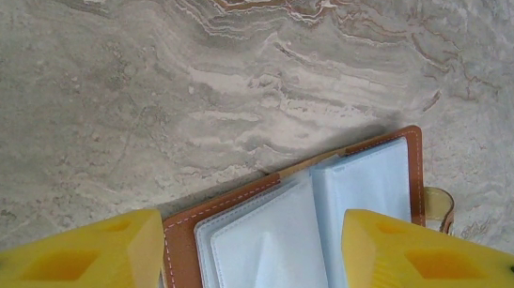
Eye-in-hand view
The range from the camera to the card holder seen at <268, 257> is 15 centimeters.
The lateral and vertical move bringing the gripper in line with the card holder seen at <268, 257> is 1 centimeter to the right and 5 centimeters down.
